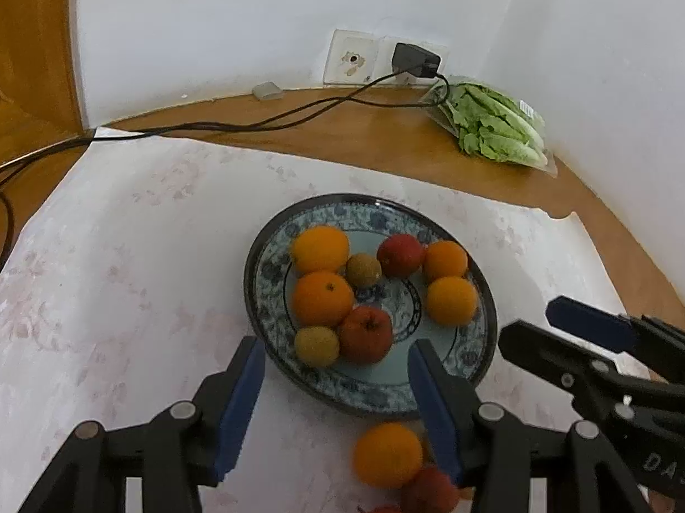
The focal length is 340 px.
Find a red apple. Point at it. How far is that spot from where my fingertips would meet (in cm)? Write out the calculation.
Where the fingertips would meet: pixel (334, 346), depth ≈ 13.1 cm
Red apple: pixel (364, 333), depth ≈ 17.4 cm
Ahead = object depth - fingertip depth = 17.4 - 13.1 = 4.3 cm
Right of the fingertips ≈ 1.6 cm
Down from the fingertips ≈ 0.4 cm
Distance = sqrt(ahead^2 + right^2 + down^2) = sqrt(4.3^2 + 1.6^2 + 0.4^2) = 4.6 cm
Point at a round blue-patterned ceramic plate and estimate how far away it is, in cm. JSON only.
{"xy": [377, 388], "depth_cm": 18.5}
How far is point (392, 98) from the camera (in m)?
0.493
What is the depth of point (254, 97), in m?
0.400
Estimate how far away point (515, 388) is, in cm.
21.1
